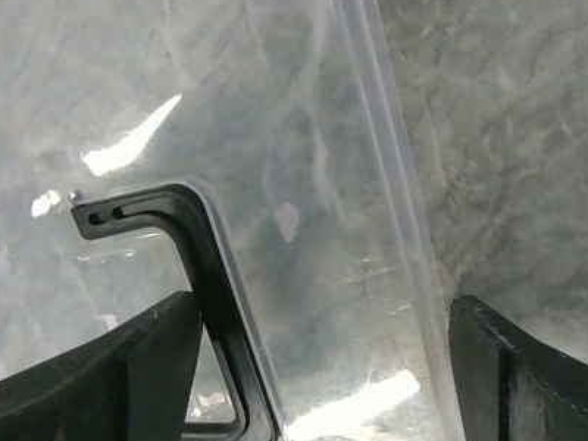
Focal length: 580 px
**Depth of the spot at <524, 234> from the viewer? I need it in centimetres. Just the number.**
13.6

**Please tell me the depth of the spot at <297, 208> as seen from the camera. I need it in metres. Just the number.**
0.156

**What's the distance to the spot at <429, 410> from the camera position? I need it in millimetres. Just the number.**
161

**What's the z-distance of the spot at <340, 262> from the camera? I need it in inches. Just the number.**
6.2

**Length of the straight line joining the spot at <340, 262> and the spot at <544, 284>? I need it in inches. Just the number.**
2.1

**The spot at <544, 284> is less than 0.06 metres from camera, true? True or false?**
False

